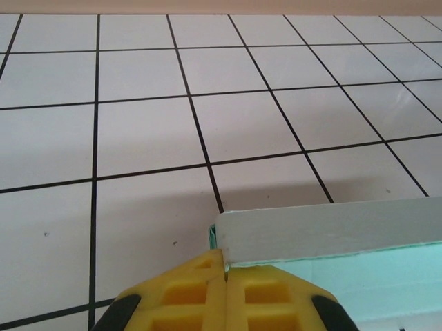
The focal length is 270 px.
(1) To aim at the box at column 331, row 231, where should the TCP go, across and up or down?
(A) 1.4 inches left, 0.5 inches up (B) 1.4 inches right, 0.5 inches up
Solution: (B) 1.4 inches right, 0.5 inches up
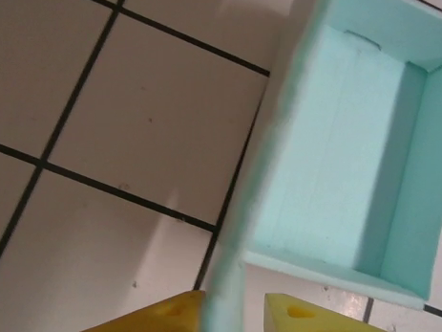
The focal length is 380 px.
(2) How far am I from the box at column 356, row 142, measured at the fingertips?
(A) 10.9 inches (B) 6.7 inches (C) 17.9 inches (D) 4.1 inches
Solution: (B) 6.7 inches
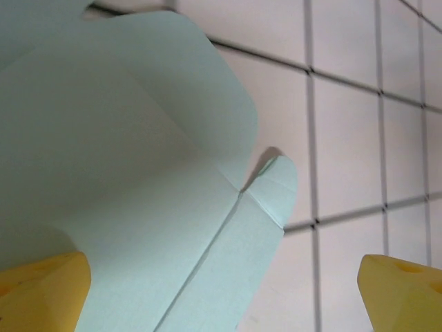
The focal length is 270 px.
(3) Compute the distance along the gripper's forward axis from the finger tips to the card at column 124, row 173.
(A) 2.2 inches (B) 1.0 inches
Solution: (B) 1.0 inches
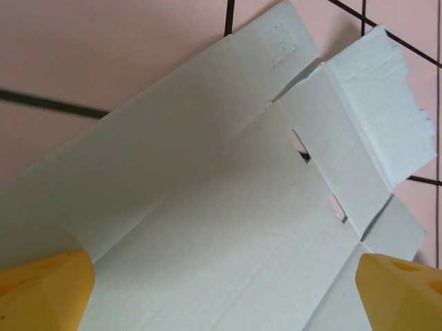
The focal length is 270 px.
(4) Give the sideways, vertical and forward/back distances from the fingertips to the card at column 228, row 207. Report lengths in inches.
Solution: 0.1 inches right, 0.0 inches up, 1.4 inches forward
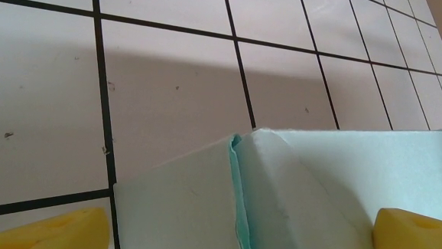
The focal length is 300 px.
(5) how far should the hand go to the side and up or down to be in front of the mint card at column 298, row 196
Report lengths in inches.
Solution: 0.6 inches right, 0.8 inches up
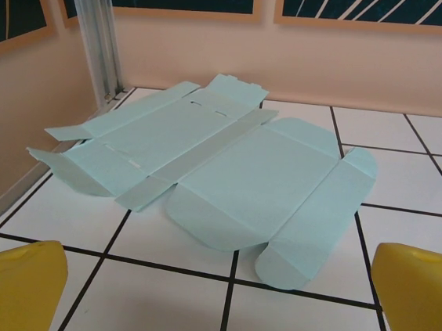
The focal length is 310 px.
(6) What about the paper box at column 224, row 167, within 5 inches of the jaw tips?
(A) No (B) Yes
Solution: (A) No
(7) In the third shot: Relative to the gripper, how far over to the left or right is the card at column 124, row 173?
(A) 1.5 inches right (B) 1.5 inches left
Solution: (B) 1.5 inches left
